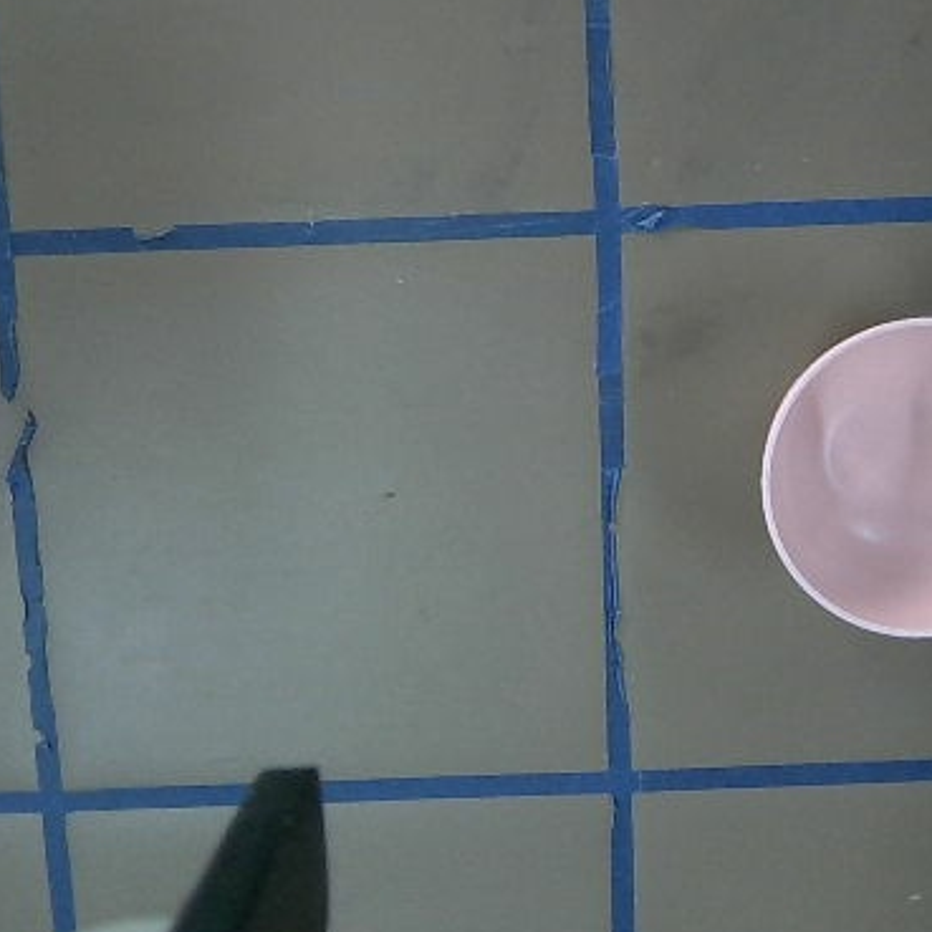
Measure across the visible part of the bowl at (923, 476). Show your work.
Actual span ≈ 11.8 cm
Edges: (925, 319), (925, 637)
Span in the image = 637 - 319 = 318 px
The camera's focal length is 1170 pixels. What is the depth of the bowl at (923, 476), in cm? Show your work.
Distance from the camera = focal length · actual span / span in the image = 1170 · 11.8 / 318 = 43.4 cm
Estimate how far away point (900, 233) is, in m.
0.465
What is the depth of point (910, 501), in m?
0.476
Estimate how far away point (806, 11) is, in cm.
45.2
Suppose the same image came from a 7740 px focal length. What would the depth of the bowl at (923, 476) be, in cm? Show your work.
Distance from the camera = focal length · actual span / span in the image = 7740 · 11.8 / 318 = 287.2 cm
